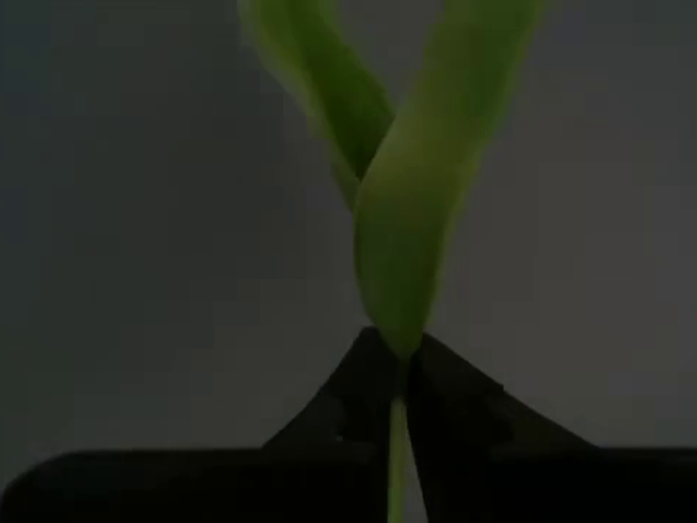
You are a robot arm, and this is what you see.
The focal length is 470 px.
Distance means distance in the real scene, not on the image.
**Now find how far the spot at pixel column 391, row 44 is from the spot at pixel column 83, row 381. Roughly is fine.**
13 centimetres

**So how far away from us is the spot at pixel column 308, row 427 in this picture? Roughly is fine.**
6 centimetres

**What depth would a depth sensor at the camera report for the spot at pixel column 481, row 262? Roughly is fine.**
16 centimetres

